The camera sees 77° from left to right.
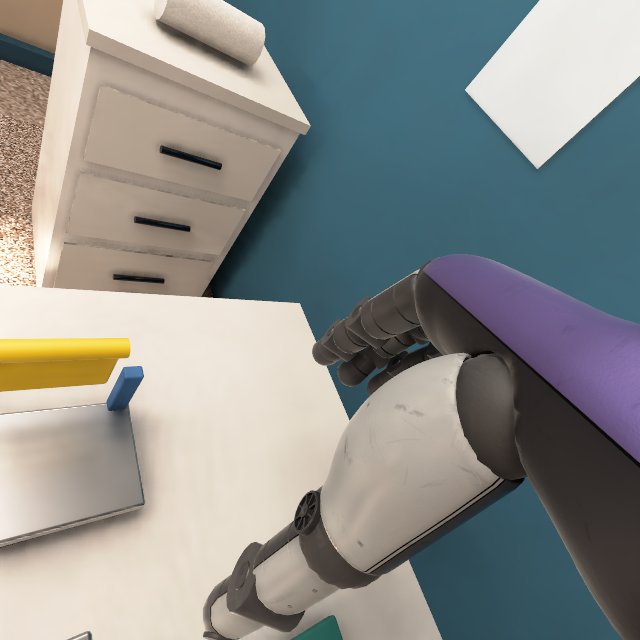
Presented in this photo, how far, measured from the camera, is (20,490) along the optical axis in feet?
1.003

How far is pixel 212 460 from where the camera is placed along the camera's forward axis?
0.426 m

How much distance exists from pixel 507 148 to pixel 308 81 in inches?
29.80

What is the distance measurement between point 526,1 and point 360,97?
43.7cm

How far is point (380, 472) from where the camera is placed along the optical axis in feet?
0.429

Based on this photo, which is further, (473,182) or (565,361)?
(473,182)

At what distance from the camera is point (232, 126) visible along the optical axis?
1.037 meters

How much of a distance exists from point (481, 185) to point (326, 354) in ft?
2.235

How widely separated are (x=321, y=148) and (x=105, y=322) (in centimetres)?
97.0

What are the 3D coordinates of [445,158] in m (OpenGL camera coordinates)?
(0.281, 0.362, -0.906)

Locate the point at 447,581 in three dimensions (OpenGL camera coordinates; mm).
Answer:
(278, -570, -880)

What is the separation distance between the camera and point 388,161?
3.377 feet

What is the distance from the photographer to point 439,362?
5.27 inches

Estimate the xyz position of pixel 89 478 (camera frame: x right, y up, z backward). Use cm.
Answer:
(-19.1, -13.2, -33.5)

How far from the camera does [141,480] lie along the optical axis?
0.357m

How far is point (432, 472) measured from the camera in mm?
122

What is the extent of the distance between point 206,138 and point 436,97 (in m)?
0.568

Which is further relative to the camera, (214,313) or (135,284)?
(135,284)

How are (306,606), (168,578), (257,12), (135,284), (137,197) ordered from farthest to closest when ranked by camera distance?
(257,12)
(135,284)
(137,197)
(168,578)
(306,606)

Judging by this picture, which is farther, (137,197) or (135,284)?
(135,284)

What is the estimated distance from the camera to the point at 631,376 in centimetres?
8.9

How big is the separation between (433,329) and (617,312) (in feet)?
2.135

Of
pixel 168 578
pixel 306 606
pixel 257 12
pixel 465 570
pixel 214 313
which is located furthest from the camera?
pixel 257 12
